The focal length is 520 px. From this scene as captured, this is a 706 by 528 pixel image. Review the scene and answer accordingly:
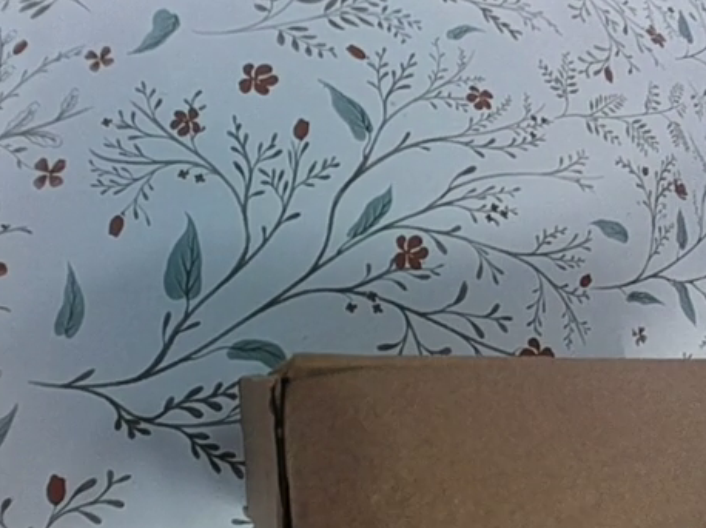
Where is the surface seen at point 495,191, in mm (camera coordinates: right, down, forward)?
(65, -33, 231)

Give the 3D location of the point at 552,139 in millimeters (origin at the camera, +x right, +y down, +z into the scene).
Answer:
(101, -63, 248)

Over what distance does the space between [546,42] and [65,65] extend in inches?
9.58

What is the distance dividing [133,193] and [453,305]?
13.4 cm

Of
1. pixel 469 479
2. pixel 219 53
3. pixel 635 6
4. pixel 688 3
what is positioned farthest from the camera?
pixel 688 3

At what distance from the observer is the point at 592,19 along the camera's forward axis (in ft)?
0.93

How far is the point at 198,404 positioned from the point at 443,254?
0.11 meters

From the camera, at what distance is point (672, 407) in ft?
0.35

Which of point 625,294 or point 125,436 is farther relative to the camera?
point 625,294

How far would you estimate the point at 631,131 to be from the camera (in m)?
0.27

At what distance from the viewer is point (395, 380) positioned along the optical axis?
10.1 centimetres

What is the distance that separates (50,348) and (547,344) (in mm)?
204

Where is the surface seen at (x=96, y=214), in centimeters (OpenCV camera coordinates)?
(-9.5, -1.9, 17.9)

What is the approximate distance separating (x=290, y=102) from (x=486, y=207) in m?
0.10

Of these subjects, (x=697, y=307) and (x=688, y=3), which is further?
(x=688, y=3)

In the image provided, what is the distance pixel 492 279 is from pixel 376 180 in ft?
0.21

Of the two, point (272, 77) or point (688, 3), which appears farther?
point (688, 3)

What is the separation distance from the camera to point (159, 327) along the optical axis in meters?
0.18

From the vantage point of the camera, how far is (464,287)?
216 mm

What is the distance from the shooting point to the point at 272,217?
0.20 metres

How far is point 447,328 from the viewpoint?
0.21 m

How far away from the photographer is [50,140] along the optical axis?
0.18 m

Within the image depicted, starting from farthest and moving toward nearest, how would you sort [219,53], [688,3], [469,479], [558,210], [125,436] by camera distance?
[688,3]
[558,210]
[219,53]
[125,436]
[469,479]
